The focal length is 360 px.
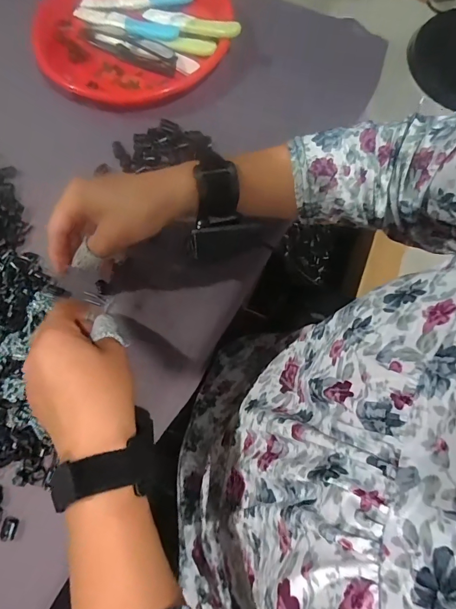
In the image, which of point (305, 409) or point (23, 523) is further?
point (23, 523)

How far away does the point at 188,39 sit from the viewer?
0.451 metres

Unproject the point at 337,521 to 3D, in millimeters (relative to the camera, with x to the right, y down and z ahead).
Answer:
(53, 105, 182)

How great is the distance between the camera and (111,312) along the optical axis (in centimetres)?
35.3

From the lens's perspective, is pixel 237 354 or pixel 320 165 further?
pixel 237 354

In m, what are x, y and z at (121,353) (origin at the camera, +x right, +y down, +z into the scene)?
(-0.082, 0.037, 0.274)

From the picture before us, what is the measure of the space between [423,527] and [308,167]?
0.253 meters

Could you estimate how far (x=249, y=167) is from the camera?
11.74 inches

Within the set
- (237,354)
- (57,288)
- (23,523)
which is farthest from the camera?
(237,354)

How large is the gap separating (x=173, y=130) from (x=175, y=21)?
15.9cm

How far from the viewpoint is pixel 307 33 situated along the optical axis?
50.7 centimetres

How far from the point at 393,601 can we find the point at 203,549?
0.840 ft

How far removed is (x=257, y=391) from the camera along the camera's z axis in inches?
13.04

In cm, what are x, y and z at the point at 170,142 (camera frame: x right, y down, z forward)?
(-6.8, -19.2, 41.2)

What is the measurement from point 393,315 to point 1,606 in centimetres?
37.2

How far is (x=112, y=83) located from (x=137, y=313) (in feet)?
1.000

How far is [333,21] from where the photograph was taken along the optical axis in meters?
0.483

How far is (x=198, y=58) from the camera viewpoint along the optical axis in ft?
1.487

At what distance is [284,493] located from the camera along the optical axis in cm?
24.1

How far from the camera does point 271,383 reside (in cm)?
32.4

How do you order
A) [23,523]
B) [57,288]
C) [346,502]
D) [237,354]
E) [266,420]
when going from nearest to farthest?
[346,502] → [266,420] → [23,523] → [57,288] → [237,354]

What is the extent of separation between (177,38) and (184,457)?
0.524 meters
